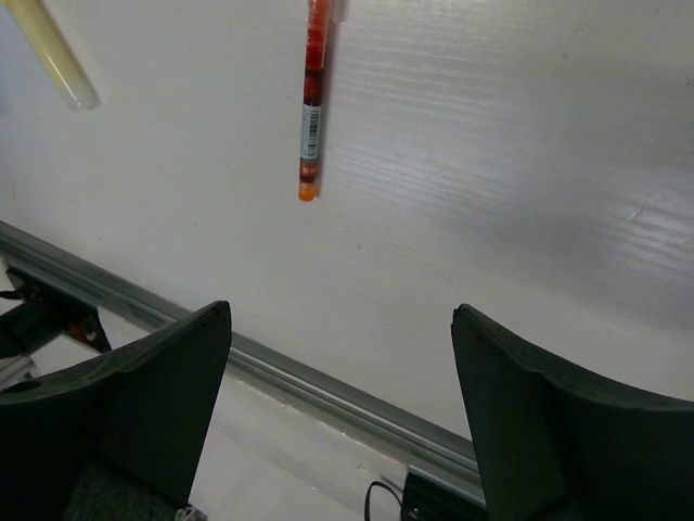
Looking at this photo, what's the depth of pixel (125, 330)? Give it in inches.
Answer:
Approximately 20 in.
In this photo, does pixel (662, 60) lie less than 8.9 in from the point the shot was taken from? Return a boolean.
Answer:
True
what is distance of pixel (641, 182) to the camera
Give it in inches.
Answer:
It's roughly 7 in from the lens.
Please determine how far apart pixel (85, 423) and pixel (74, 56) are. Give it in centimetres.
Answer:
It's about 32 cm.
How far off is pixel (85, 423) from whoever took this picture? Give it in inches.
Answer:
The depth is 3 in.
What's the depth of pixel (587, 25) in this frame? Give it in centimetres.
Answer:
15 cm.
